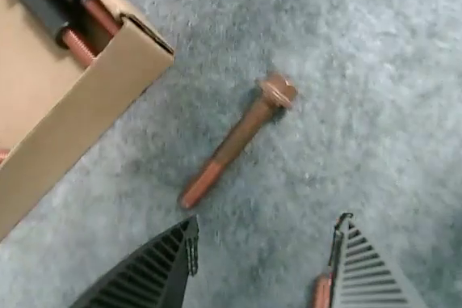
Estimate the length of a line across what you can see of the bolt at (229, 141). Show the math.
Physical span ≈ 7.0 cm
Edge pixels: (185, 188), (289, 79)
Apparent span = sqrt((289 - 185)^2 + (188 - 79)^2) = 151 px
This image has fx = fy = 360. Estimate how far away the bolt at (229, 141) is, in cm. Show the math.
Depth = focal length * physical span / apparent span = 360 * 7.0 / 151 = 16.7 cm
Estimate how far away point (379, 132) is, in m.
0.158
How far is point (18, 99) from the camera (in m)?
0.202
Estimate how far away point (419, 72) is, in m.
0.154
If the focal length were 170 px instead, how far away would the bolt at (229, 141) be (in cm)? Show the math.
Depth = focal length * physical span / apparent span = 170 * 7.0 / 151 = 7.9 cm
